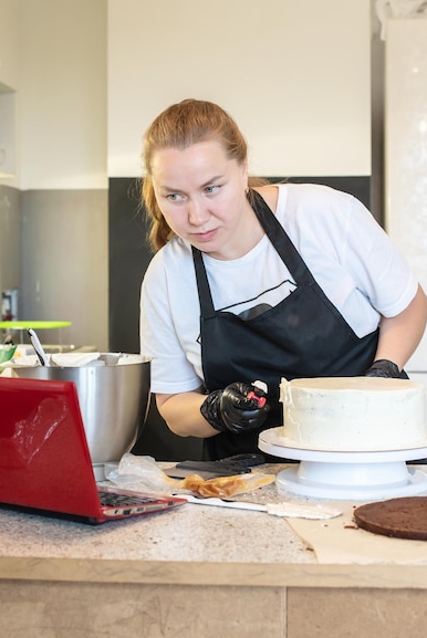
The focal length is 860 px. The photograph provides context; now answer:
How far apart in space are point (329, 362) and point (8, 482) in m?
0.78

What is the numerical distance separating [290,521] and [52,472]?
0.31 meters

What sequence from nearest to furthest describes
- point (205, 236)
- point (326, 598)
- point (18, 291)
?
1. point (326, 598)
2. point (205, 236)
3. point (18, 291)

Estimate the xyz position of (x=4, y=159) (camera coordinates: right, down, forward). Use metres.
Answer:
(-0.82, -0.62, 3.34)

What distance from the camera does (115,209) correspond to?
9.66 ft

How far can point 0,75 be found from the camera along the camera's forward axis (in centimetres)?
311

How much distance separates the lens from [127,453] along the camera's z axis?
4.44 ft

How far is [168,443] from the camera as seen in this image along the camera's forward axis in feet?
9.19

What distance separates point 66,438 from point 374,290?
0.85m

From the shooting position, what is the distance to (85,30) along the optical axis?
3373 millimetres

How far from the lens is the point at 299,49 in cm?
286

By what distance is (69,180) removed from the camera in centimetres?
342

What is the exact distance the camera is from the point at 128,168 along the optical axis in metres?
2.95

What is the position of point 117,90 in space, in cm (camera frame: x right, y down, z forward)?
(-33, -78, 291)

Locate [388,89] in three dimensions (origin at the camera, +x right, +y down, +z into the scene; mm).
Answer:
(579, -760, 2830)

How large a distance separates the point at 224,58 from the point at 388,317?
4.88 feet

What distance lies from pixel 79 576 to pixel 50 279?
2.60 metres

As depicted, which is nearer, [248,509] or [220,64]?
[248,509]

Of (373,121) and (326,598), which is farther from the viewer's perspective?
(373,121)

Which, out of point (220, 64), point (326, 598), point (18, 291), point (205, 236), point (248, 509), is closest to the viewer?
point (326, 598)

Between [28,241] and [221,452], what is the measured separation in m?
1.92

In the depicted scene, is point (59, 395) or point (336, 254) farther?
point (336, 254)

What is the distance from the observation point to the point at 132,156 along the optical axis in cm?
293
